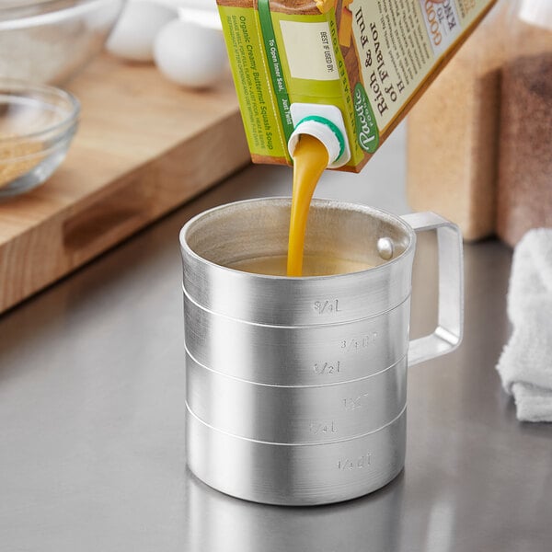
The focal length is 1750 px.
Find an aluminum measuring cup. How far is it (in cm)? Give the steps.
Location: (304, 350)
Edges: (260, 501), (351, 203)
Size in the image = √((351 − 260)² + (501 − 203)²) = 312 px
True size ≈ 13.9 cm
Distance from the camera = focal length × true size / size in the image = 1750 × 13.9 / 312 = 78.0 cm
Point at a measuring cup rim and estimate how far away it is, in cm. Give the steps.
Location: (315, 203)
Edges: (178, 238), (414, 235)
Size in the image = √((414 − 178)² + (238 − 235)²) = 236 px
True size ≈ 10.9 cm
Distance from the camera = focal length × true size / size in the image = 1750 × 10.9 / 236 = 80.8 cm
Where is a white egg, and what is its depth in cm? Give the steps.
Location: (190, 53)
Edges: (155, 38), (224, 70)
Size in the image = √((224 − 155)² + (70 − 38)²) = 76 px
True size ≈ 5.2 cm
Distance from the camera = focal length × true size / size in the image = 1750 × 5.2 / 76 = 119.7 cm
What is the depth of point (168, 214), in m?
1.118
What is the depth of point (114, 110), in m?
1.192
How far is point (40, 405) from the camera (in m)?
0.893
